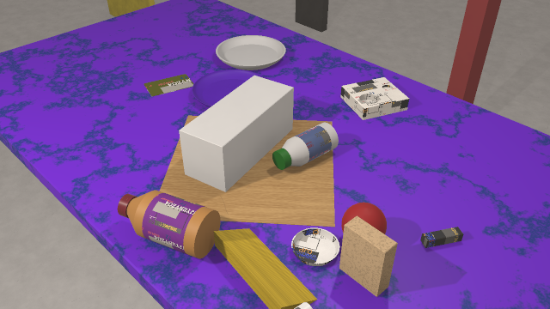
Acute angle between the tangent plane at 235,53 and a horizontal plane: 0 degrees
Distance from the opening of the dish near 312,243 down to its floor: 0.007 metres
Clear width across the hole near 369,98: 0.034 metres
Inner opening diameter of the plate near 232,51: 0.138 metres
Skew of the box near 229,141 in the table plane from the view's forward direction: 32 degrees
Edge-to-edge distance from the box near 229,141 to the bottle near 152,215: 0.076 metres
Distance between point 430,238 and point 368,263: 0.118 metres
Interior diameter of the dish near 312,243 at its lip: 0.058 metres
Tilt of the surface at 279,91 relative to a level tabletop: 1 degree
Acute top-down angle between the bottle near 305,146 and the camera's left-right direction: 39 degrees
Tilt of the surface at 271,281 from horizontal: 27 degrees
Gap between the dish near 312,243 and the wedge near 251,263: 0.018 metres
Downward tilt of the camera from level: 37 degrees
